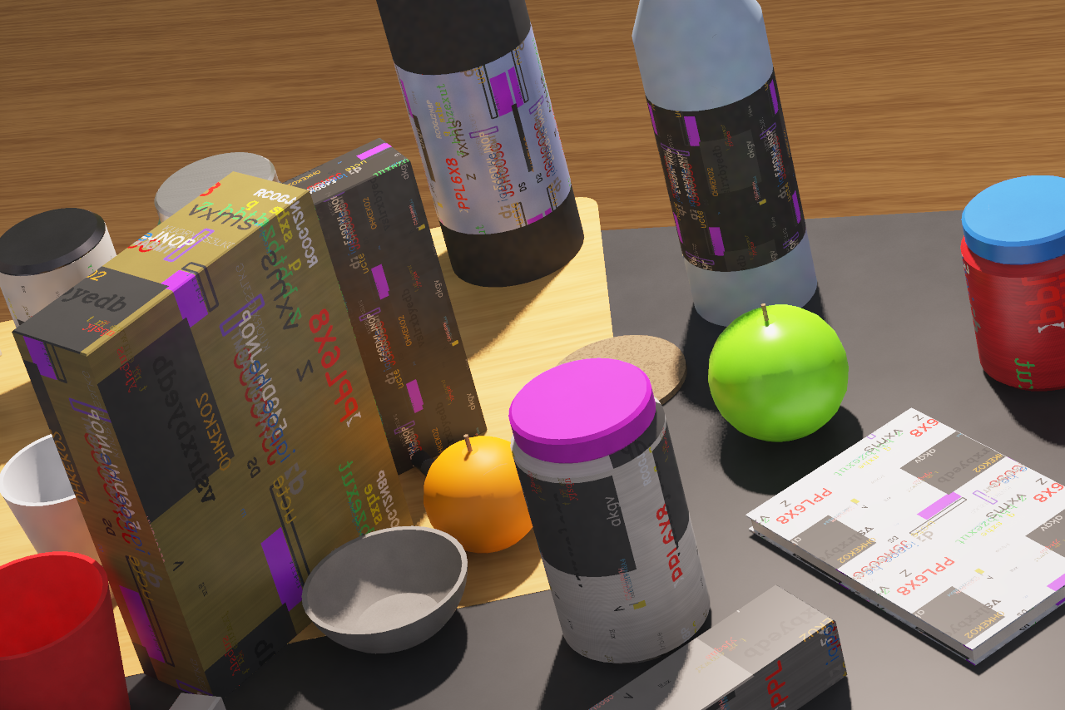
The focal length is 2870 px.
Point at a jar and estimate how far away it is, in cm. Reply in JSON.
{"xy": [608, 510], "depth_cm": 141.9}
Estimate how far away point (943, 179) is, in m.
3.209
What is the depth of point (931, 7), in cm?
355.8
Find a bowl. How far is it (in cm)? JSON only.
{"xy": [387, 589], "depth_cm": 156.9}
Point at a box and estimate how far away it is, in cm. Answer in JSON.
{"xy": [215, 427], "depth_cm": 148.2}
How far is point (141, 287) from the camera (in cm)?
145.0
